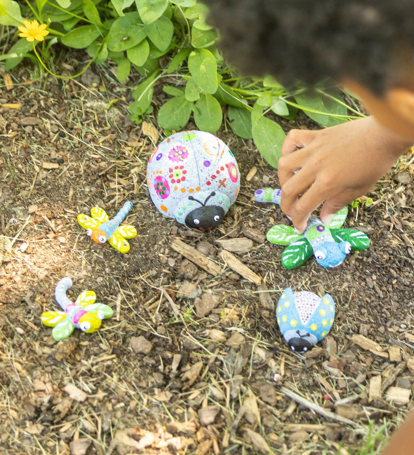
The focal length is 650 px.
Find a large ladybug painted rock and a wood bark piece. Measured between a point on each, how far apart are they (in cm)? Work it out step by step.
Large ladybug painted rock: pixel (193, 179), depth ≈ 60.3 cm
Wood bark piece: pixel (315, 407), depth ≈ 54.8 cm
Gap across the image ≈ 22.2 cm
Depth gap = 60.3 − 54.8 = 5.5 cm
Total distance = √(gap across the image² + depth gap²) = √(22.2² + 5.5²) = 22.9 cm
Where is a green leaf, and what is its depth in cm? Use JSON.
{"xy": [268, 139], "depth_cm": 66.6}
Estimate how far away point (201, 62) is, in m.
0.647
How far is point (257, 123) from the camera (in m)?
0.670
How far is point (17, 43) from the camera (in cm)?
71.3
